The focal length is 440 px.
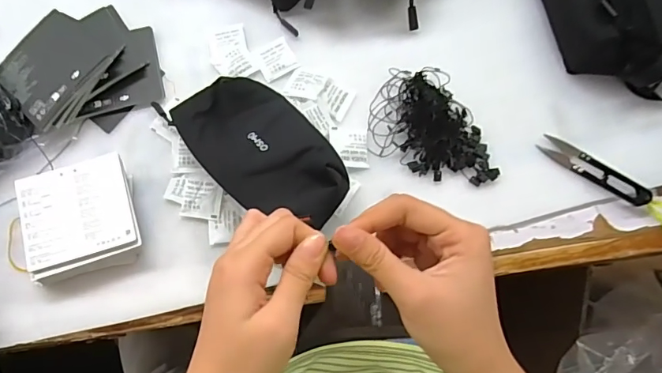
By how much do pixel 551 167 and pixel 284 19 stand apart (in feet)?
1.023

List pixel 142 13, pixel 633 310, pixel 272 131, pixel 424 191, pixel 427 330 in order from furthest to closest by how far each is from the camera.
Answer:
1. pixel 633 310
2. pixel 142 13
3. pixel 424 191
4. pixel 272 131
5. pixel 427 330

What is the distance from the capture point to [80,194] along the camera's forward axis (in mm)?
391

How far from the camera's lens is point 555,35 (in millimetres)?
490

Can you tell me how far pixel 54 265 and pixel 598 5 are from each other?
1.853 feet

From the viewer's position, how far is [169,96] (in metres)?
0.459

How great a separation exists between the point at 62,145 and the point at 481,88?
0.435 meters

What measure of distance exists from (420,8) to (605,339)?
43.6 centimetres

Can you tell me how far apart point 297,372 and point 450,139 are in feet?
0.869

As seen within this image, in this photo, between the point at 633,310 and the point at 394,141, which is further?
the point at 633,310

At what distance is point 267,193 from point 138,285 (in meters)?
0.161

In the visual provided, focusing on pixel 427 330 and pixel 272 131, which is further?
pixel 272 131

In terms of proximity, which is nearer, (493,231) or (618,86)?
(493,231)

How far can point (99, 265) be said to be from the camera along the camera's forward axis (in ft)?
1.313

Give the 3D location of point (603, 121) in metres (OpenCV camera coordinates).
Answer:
(0.262, -0.062, 0.470)

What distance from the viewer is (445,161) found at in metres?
0.440

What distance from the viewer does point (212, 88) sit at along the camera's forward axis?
42.5cm

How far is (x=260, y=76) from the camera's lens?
467 mm

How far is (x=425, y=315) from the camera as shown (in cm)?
24.5

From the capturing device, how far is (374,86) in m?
0.470

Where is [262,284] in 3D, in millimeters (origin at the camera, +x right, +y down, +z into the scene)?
(-39, 55, 241)

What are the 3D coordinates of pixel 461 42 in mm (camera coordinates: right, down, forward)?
(134, -151, 495)

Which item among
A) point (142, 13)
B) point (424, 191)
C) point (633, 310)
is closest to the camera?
point (424, 191)
